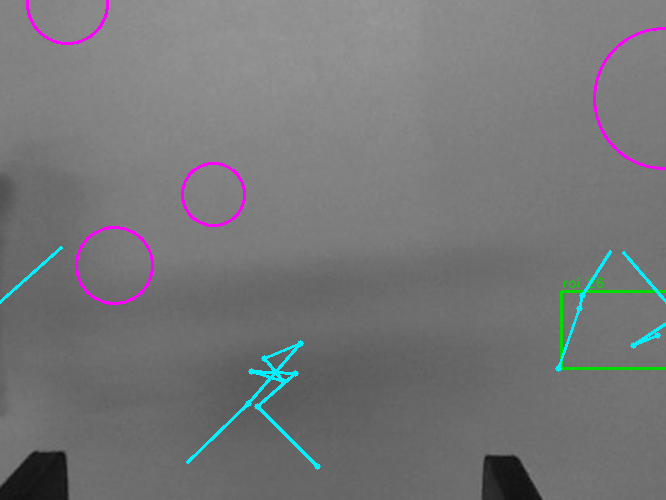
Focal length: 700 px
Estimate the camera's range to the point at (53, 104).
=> 54.3 cm
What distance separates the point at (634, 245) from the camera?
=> 57.4 cm
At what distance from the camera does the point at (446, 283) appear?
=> 57.6 cm
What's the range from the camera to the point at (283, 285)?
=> 57.4 cm
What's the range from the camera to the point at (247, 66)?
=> 54.0 cm
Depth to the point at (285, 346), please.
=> 58.4 cm
